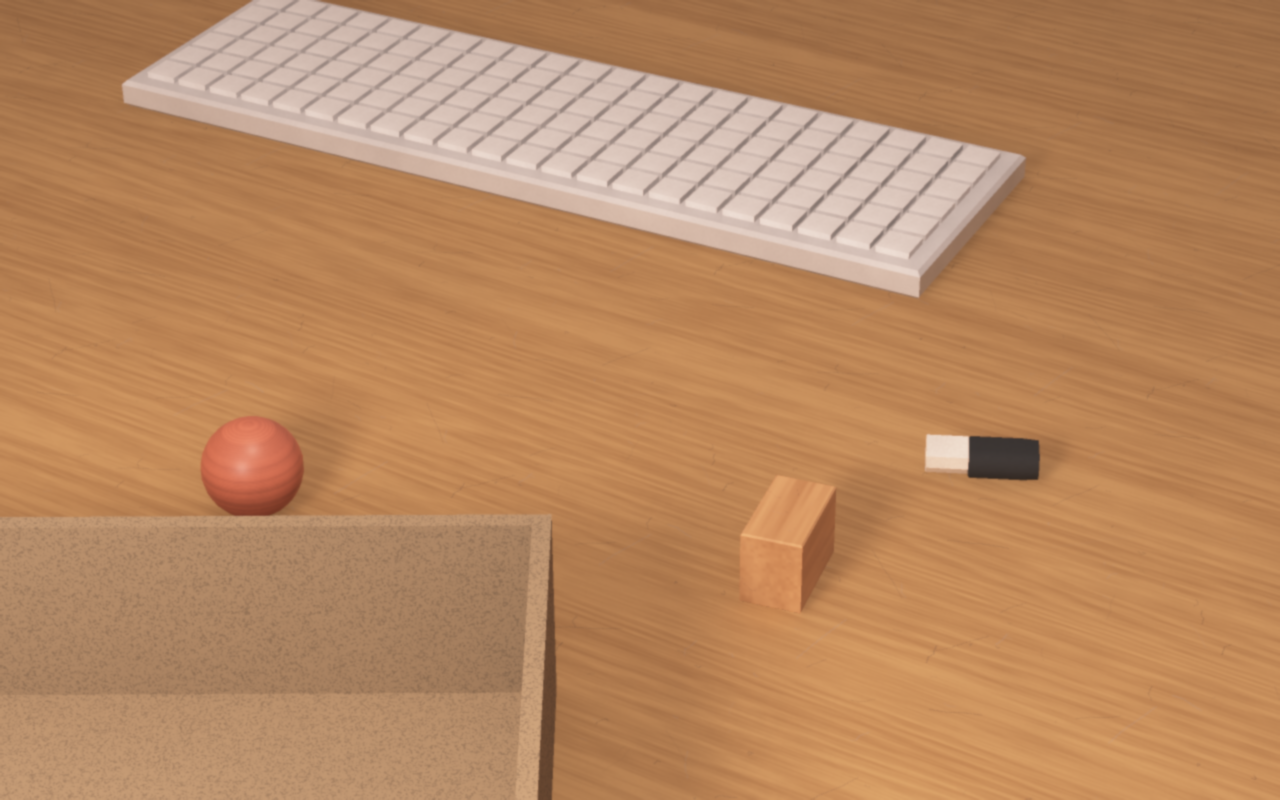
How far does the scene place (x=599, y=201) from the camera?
125.4 cm

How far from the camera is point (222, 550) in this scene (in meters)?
0.93

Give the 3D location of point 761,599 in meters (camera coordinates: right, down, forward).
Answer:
(0.045, 0.074, 1.003)

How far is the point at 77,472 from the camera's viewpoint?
3.558 ft

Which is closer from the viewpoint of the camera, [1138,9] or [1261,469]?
[1261,469]

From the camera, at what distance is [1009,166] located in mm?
1275

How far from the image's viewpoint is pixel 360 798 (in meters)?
0.91

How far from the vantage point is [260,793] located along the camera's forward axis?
91.2 centimetres

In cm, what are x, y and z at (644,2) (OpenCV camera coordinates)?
(0.2, -21.7, 147.3)

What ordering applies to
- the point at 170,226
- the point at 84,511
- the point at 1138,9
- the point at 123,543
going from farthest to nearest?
the point at 1138,9 > the point at 170,226 > the point at 84,511 > the point at 123,543

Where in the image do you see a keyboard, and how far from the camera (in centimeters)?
(590, 139), 129.5 centimeters

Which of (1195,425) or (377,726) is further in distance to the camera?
(1195,425)

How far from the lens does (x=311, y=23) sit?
1.41 metres

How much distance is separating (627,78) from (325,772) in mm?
528

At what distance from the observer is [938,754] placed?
93.2 cm

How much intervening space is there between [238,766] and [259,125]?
1.594 ft

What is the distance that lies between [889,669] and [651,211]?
1.107 feet

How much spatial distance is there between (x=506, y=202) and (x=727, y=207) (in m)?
0.11

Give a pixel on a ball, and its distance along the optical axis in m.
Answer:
(252, 467), 1.031 m
